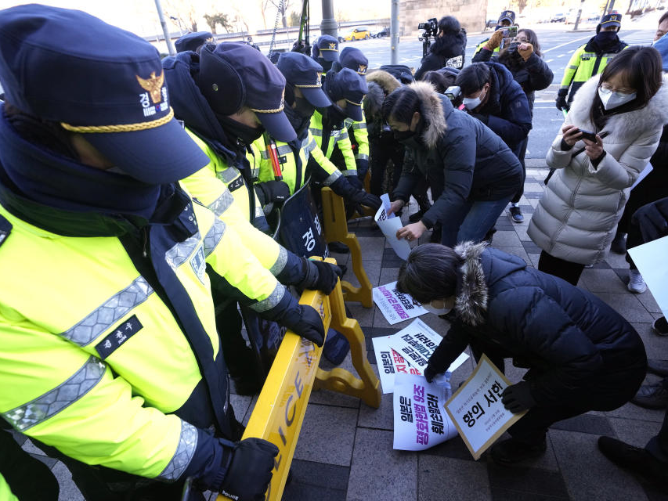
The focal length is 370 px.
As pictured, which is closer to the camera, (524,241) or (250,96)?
(250,96)

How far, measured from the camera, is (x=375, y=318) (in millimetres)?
3164

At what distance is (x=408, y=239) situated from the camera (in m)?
2.80

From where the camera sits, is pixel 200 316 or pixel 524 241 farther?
pixel 524 241

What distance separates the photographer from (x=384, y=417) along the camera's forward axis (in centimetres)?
233

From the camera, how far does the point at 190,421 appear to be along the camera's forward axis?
3.92 ft

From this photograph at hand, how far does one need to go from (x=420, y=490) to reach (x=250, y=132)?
204 cm

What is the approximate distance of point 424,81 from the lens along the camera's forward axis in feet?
12.4

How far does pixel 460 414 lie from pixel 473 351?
0.38 meters

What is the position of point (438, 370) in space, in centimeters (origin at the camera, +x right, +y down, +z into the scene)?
(63, 73, 222)

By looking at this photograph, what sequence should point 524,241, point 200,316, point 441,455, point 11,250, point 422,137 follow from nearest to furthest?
point 11,250 → point 200,316 → point 441,455 → point 422,137 → point 524,241

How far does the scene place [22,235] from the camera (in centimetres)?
80

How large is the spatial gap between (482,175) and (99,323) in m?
2.58

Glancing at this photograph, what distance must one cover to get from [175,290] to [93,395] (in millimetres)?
308

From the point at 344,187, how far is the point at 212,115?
1.65 metres

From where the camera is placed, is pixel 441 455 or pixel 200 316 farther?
pixel 441 455

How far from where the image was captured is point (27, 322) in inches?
30.6

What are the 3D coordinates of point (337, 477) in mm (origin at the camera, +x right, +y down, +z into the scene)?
(17, 1265, 2036)

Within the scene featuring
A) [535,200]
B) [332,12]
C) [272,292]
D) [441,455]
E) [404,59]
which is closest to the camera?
[272,292]

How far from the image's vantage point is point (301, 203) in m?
2.48

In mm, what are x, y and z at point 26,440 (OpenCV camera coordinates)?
(-1941, 1197, 2290)

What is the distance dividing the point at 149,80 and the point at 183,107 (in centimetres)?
90

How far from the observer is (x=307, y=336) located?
1593mm
